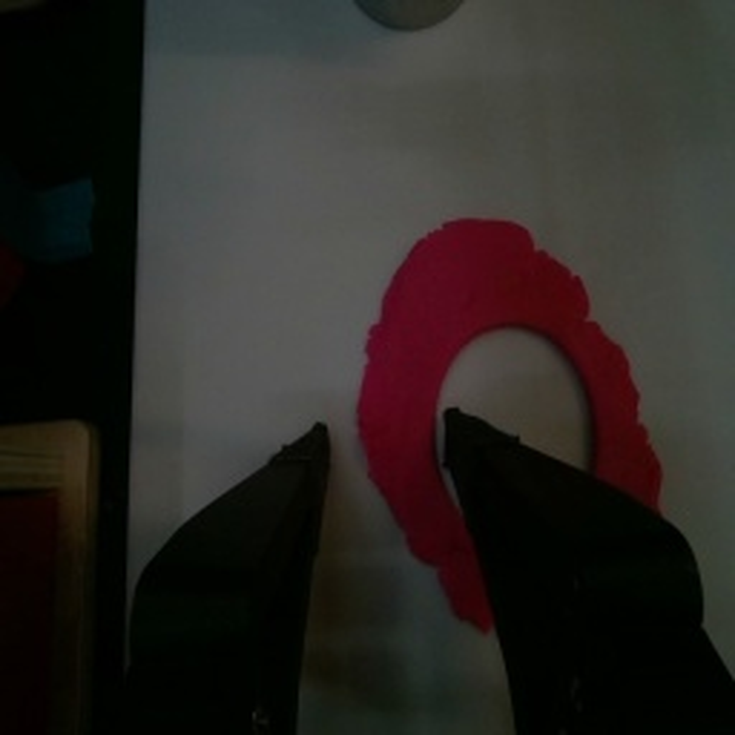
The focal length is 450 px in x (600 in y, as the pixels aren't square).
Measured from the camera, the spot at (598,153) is 166 mm away.
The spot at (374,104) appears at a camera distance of 173 mm.
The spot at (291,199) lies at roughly 168 mm from the camera.
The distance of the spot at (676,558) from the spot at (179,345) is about 150 mm.
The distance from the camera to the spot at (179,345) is 161 mm.
